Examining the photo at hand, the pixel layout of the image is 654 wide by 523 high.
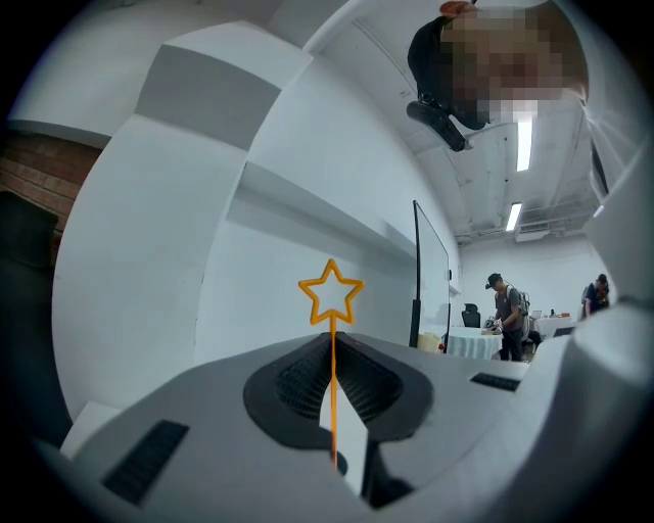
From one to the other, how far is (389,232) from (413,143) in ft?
5.57

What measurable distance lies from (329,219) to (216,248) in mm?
489

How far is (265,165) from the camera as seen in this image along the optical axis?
0.42 meters

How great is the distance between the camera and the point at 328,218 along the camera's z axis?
703 millimetres

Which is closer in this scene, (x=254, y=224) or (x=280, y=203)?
(x=254, y=224)

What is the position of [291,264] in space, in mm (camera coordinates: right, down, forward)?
(-155, 20, 626)

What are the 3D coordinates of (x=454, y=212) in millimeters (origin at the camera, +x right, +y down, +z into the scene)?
(2716, -1008, 2740)

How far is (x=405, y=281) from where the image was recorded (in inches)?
51.05

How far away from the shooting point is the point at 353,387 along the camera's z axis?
0.08 meters

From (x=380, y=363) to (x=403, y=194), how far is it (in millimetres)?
1371

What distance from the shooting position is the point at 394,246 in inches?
36.69

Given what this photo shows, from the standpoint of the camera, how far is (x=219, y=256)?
0.45 m

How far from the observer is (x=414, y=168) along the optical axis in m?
1.61

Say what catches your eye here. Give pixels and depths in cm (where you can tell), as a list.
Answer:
- orange star stick (333, 325): 10.7 cm
- white wall (153, 255)

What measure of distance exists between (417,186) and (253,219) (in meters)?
1.77

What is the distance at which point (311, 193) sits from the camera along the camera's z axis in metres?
0.54

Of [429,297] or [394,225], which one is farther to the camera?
[394,225]

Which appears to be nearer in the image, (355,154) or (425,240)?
(355,154)
